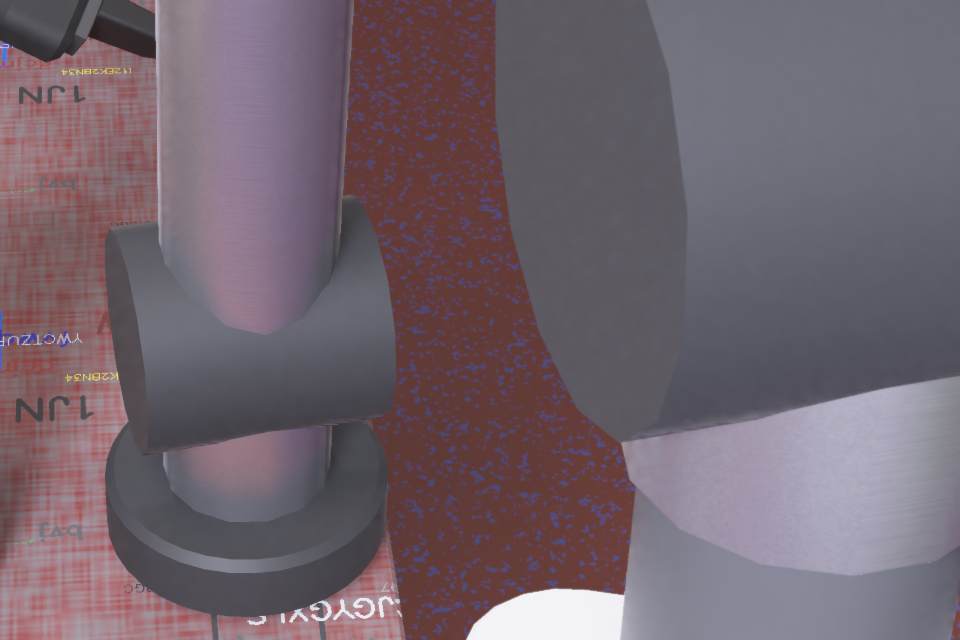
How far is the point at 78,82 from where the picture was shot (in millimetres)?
1319

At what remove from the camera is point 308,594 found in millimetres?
1024

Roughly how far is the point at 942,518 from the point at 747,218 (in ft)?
0.292

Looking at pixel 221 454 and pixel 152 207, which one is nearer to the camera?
pixel 221 454

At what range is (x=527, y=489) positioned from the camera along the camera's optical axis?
234.5 cm

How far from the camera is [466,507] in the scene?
7.613ft

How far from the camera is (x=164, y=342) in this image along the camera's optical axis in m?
0.941

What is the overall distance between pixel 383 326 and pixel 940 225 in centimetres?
60.8

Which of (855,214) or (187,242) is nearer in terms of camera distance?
(855,214)

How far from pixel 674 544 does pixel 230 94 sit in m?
0.464

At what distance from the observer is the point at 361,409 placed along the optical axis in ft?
3.236

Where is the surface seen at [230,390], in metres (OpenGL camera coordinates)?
(-0.100, -0.028, -0.954)

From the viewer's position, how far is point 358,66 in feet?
9.445

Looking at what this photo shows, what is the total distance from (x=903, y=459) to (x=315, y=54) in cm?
49.1

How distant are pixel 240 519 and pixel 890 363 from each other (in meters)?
0.663

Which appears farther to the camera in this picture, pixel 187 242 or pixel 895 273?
pixel 187 242

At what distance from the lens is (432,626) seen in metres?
2.200

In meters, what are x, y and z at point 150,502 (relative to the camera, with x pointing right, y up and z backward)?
(-0.141, -0.078, -1.027)

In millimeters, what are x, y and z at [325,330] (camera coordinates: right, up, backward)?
(-62, -4, -958)

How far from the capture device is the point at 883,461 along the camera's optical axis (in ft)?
1.329

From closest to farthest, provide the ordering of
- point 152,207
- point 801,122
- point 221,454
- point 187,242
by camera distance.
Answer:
point 801,122, point 187,242, point 221,454, point 152,207

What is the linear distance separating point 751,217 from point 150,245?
627mm

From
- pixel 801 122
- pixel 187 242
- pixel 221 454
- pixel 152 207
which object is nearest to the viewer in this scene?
pixel 801 122
